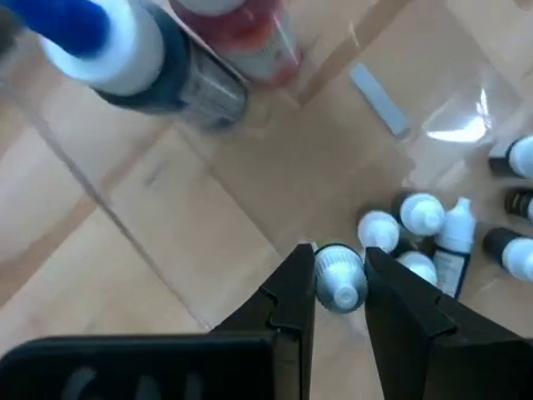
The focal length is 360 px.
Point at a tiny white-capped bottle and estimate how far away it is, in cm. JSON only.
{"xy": [520, 253], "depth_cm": 15.2}
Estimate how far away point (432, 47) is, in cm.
18.3
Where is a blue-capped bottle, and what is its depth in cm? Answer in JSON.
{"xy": [116, 43], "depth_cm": 9.4}
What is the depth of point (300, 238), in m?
0.197
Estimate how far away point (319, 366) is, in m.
0.204
